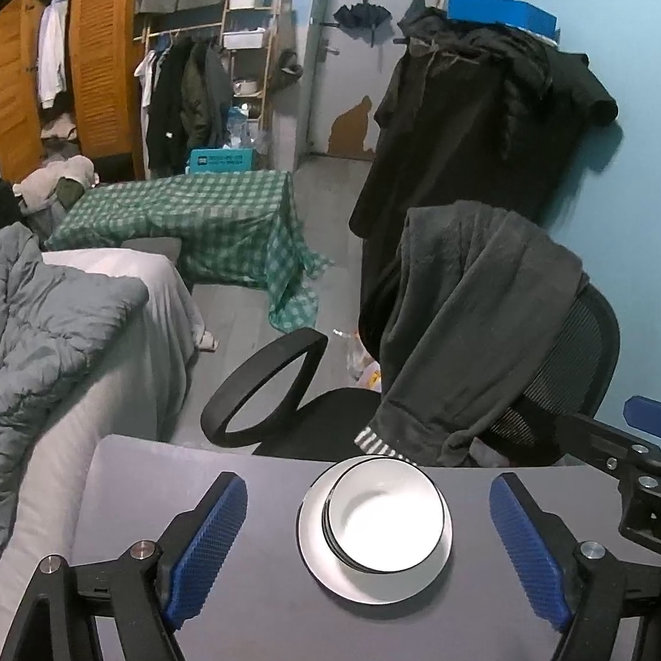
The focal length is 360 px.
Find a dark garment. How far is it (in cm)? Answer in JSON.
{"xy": [487, 290], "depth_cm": 50.9}
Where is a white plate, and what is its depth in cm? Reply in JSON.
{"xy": [354, 584], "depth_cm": 32.5}
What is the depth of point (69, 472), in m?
0.563
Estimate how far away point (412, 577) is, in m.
0.333
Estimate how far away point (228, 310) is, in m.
1.413
